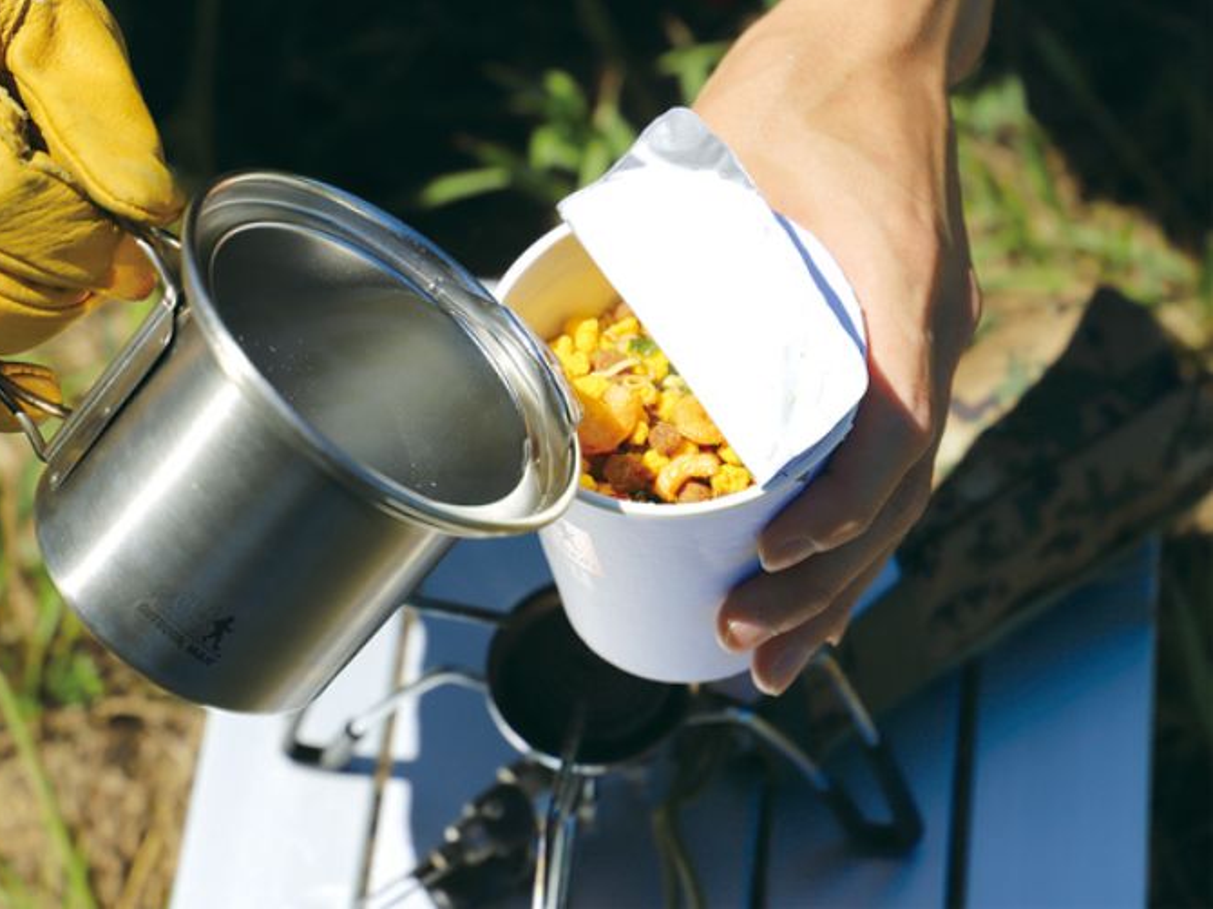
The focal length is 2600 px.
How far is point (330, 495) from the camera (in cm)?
55.8
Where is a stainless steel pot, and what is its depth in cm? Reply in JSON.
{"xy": [292, 444], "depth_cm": 55.1}
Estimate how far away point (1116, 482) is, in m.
0.836
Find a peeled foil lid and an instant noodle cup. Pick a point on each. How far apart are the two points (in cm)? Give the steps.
Peeled foil lid: pixel (728, 294), depth ≈ 57.6 cm
Instant noodle cup: pixel (645, 544), depth ≈ 59.7 cm
Gap across the image ≈ 5.9 cm
Depth gap = 59.7 - 57.6 = 2.1 cm
Total distance = √(gap across the image² + depth gap²) = √(5.9² + 2.1²) = 6.3 cm
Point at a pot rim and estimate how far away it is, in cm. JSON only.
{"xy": [435, 287], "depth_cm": 60.2}
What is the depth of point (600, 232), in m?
0.588
